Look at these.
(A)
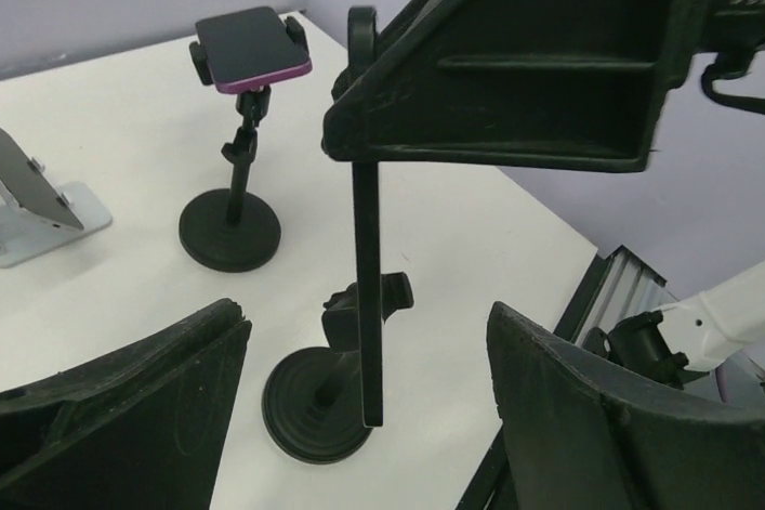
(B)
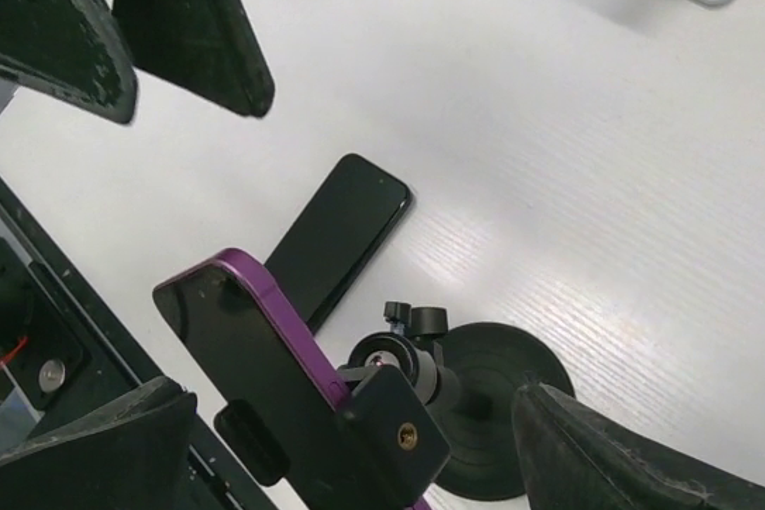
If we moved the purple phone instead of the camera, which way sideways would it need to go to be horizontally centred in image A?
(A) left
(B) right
(B)
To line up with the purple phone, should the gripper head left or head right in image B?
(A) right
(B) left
(B)
